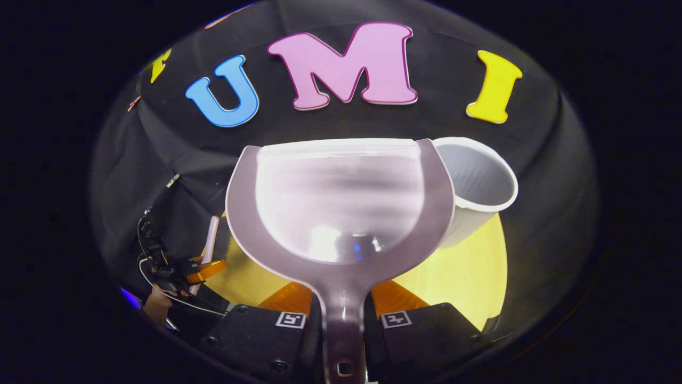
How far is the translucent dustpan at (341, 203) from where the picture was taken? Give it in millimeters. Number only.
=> 157
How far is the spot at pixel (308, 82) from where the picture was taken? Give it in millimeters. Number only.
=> 333
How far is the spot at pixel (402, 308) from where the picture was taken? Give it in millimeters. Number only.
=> 75
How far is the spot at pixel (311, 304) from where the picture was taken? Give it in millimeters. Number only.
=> 84
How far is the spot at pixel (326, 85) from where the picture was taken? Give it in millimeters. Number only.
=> 343
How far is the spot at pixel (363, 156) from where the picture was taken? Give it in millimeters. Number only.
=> 164
